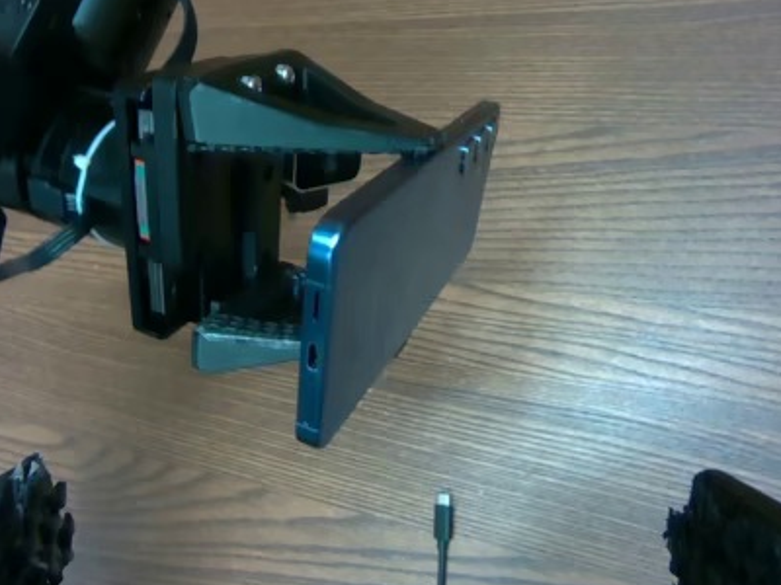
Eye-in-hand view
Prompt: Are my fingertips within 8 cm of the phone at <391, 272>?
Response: nope

